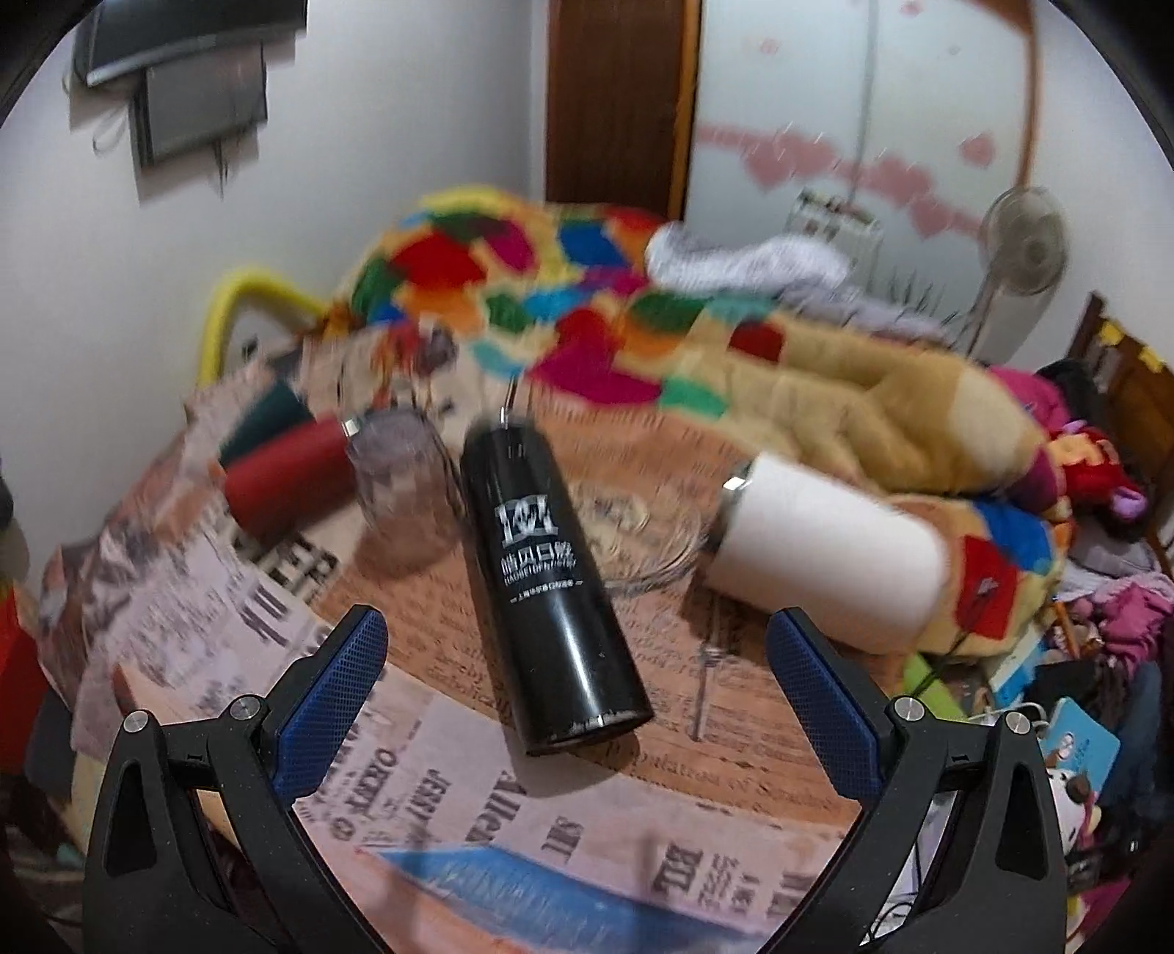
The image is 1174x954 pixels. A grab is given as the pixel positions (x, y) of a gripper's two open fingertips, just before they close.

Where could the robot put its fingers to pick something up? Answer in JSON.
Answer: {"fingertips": [[463, 582], [603, 545]]}

